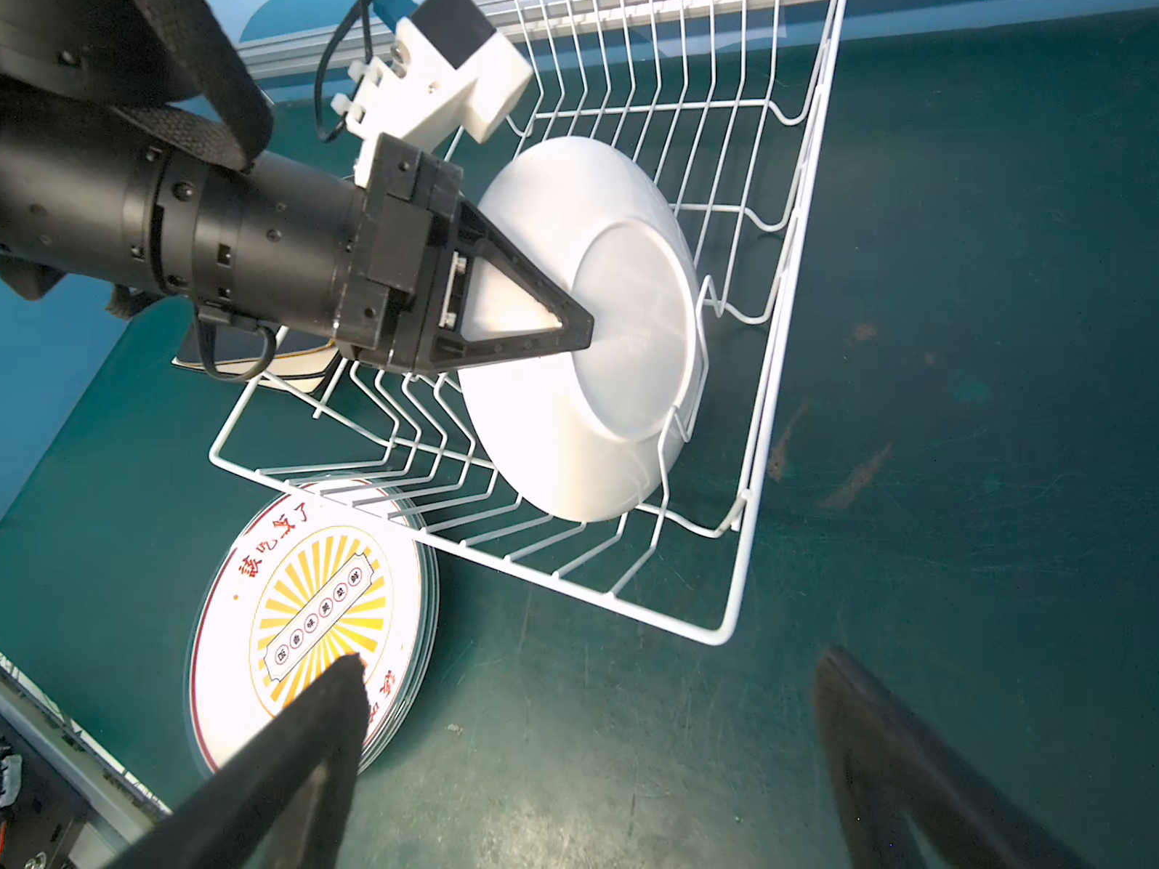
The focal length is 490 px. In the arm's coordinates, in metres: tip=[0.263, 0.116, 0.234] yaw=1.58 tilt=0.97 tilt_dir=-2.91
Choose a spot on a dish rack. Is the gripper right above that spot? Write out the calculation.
Dish rack: pixel (408, 443)
Going straight down, the gripper lands at: (691, 665)
Gap right in the picture ≈ -0.205 m
Gap up in the picture ≈ 0.148 m
Picture right, in the arm's axes = (cos(yaw), sin(yaw)) = (cos(1.58), sin(1.58)) = (-0.009, 1.000)
Picture up, in the arm's axes = (-sin(yaw), cos(yaw)) = (-1.000, -0.009)
Move = gap right × picture right + gap up × picture up = -0.205 × (-0.009, 1.000) + 0.148 × (-1.000, -0.009) = (-0.146, -0.206) m
Goal = tip + move = (0.263, 0.116) + (-0.146, -0.206) = (0.117, -0.090) m
Length of the move = √((-0.146)² + (-0.206)²) = 0.252 m
Lined up (within 0.02 m)? 0.252 ≥ 0.02, so no
